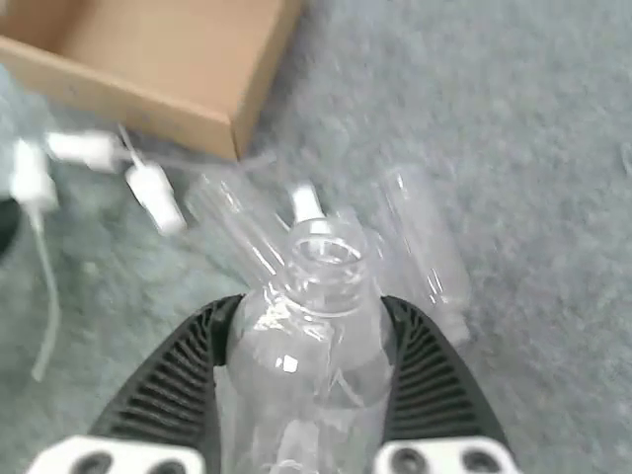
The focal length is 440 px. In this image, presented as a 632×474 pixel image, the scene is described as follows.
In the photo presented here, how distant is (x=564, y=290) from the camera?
30.9cm

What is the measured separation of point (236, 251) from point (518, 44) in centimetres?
28.5

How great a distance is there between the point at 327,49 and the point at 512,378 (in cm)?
27.4

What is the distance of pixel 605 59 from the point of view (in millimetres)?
371

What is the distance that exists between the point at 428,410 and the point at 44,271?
276mm

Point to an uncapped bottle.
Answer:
(318, 285)

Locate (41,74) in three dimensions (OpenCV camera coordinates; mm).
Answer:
(-176, -101, 277)

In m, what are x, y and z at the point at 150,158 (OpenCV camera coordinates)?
(-0.122, -0.055, 0.310)

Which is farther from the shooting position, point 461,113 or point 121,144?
point 461,113

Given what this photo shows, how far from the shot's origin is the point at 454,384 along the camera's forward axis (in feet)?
0.316

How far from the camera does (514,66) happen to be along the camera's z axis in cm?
36.2

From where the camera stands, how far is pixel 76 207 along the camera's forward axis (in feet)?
0.969

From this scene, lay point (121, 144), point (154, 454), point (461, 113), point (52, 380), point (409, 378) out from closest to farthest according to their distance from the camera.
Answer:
point (154, 454), point (409, 378), point (52, 380), point (121, 144), point (461, 113)

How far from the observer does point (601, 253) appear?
31.8cm

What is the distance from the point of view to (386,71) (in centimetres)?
34.9

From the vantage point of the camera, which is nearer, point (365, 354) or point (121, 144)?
point (365, 354)

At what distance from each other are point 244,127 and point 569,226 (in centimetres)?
24.1

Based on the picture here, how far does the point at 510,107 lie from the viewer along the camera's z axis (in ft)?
1.148

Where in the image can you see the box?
[139,113]
